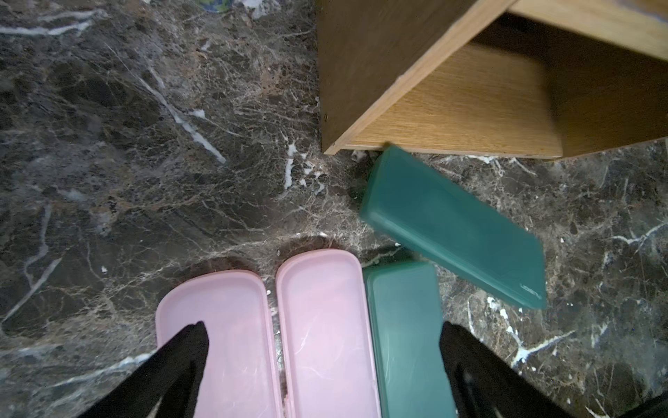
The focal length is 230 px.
Find how much deeper the surface at 554,153 is than the surface at 310,289 in this image. Answer: 3.8in
What's the length of the vector from the surface at 429,318 to the surface at 113,81? Answer: 12.4in
How far does the surface at 526,96 lie from the point of view of this shot? Answer: 11.2in
How much distance separates the camera from the surface at 113,81? Answer: 7.0in
Assess if the surface at 429,318 is at a larger distance from the camera than the surface at 569,310. Answer yes or no. Answer: No
